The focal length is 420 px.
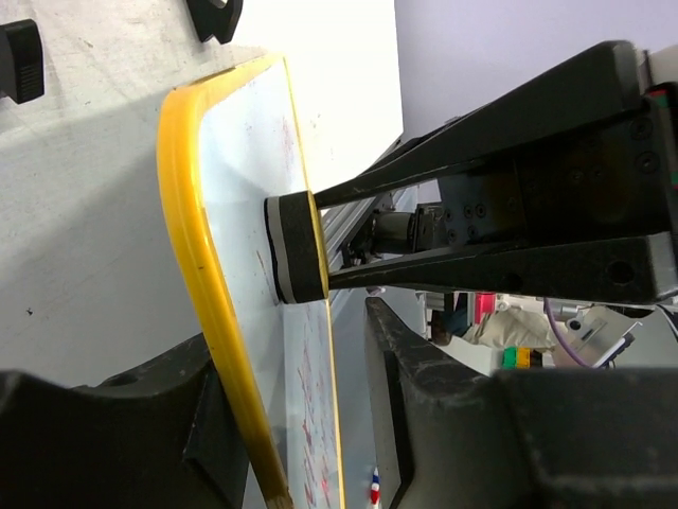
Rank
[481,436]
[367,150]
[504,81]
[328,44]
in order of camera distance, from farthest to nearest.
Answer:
[504,81]
[367,150]
[328,44]
[481,436]

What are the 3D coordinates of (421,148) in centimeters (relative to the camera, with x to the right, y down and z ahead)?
(3.3, -4.0, 15.2)

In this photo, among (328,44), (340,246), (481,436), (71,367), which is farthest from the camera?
(340,246)

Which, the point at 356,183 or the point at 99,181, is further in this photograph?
the point at 99,181

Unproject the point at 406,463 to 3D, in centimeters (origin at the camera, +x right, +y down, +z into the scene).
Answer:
(1.1, 3.1, 6.2)

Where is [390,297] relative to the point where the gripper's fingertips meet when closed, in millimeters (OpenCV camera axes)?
(115, 55, 619)

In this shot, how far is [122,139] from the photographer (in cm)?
23.5

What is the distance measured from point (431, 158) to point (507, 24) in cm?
65.3

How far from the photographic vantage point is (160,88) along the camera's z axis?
25.7 cm

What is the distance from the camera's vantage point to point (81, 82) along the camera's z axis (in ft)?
0.691

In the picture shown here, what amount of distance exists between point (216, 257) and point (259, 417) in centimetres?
3.9

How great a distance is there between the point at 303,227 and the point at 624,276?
0.331 feet

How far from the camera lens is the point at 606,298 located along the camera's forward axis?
12.8 centimetres

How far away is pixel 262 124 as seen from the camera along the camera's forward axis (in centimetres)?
15.5

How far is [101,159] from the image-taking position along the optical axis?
0.224 metres

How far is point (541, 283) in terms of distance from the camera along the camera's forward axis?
0.140m

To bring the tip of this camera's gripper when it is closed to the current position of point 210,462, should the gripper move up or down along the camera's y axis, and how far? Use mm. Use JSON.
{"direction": "down", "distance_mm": 21}

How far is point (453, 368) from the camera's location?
0.270ft

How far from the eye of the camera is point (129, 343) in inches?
9.86

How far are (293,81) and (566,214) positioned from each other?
0.320 m

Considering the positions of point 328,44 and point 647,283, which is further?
point 328,44

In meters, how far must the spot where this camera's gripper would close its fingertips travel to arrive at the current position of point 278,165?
0.067

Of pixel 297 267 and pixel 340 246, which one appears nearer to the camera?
pixel 297 267

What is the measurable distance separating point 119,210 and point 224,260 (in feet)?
0.602

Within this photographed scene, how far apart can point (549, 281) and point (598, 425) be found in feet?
0.393

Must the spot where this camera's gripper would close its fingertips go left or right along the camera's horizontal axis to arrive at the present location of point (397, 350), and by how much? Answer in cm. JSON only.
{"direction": "right", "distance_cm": 2.0}

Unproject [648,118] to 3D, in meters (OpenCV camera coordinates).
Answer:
(0.094, -0.041, 0.121)
